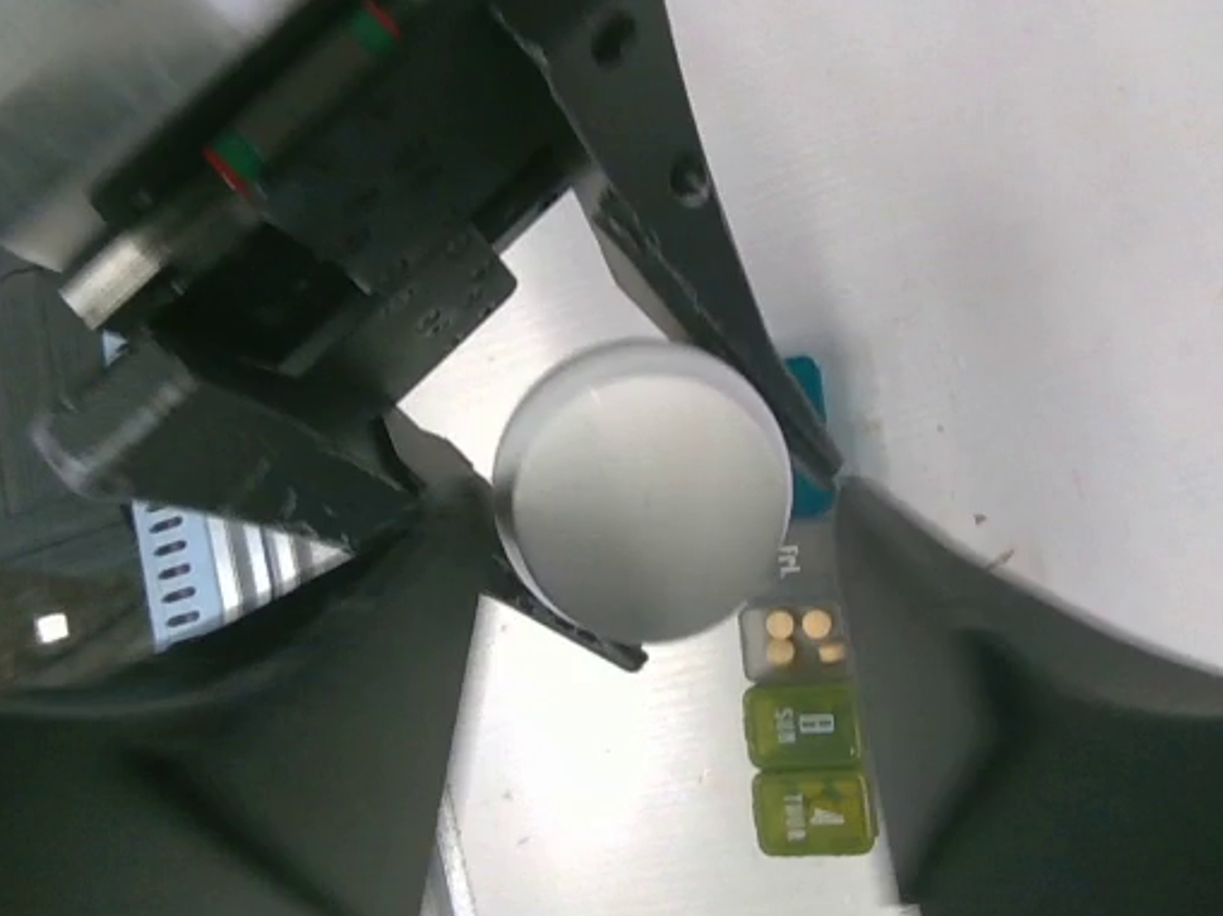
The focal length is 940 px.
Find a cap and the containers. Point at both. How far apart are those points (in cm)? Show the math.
Cap: pixel (640, 491), depth ≈ 13.1 cm
Containers: pixel (810, 748), depth ≈ 32.2 cm
Difference across the image ≈ 12.3 cm
Depth difference = 32.2 − 13.1 = 19.1 cm
Total distance = √(difference across the image² + depth difference²) = √(12.3² + 19.1²) = 22.7 cm
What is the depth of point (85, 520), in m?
0.44
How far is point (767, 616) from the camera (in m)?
0.33
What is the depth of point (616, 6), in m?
0.12
